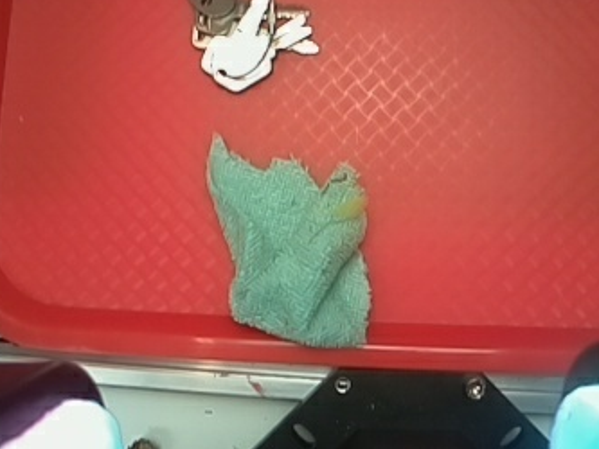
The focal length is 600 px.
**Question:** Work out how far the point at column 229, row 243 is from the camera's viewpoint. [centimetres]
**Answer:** Close to 27.5 cm.

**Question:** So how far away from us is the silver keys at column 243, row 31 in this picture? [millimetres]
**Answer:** Around 281 mm.

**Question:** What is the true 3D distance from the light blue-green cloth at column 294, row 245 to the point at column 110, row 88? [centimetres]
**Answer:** Estimated: 11.8 cm.

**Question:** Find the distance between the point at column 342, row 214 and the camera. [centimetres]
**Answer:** The point at column 342, row 214 sits about 26.4 cm away.

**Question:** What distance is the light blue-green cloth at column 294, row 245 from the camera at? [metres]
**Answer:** Looks like 0.264 m.

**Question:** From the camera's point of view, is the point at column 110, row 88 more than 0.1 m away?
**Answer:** Yes.

